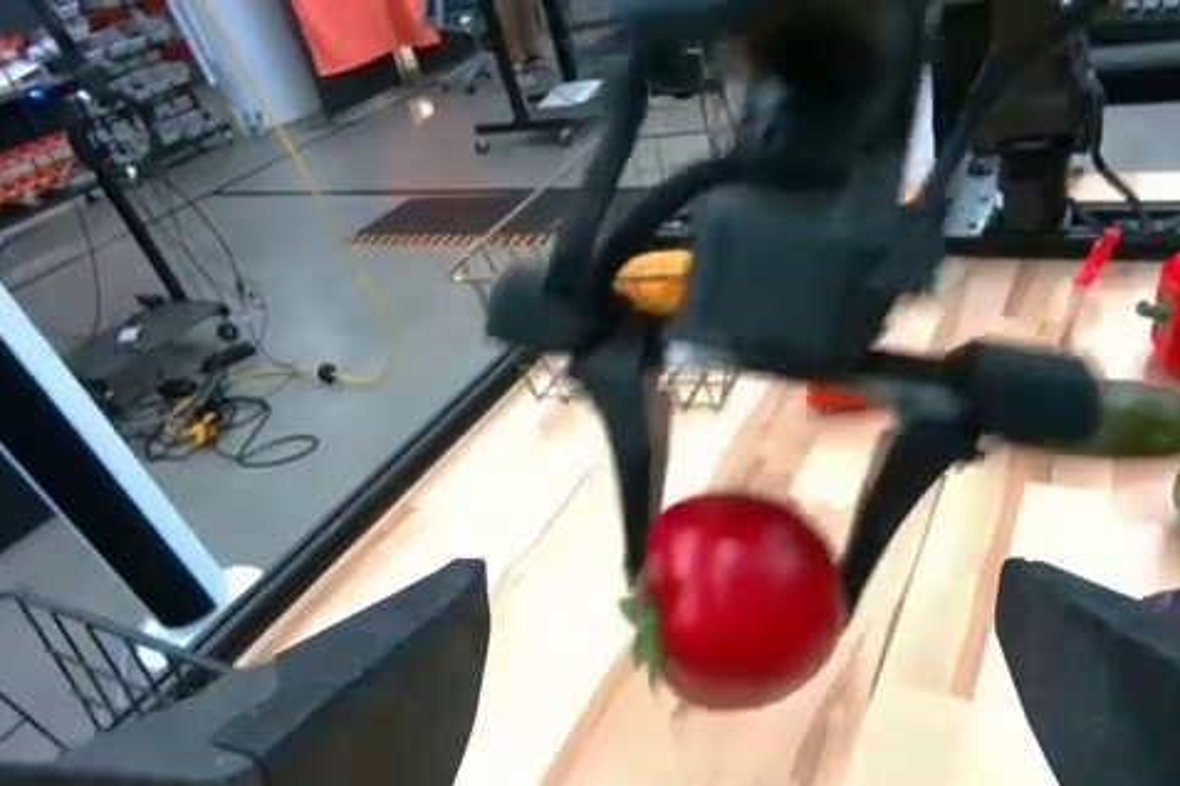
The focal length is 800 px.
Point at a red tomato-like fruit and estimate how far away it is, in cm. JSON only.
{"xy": [735, 609], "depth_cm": 23.5}
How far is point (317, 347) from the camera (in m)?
2.86
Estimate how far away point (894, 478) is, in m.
0.24
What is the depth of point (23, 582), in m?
2.09
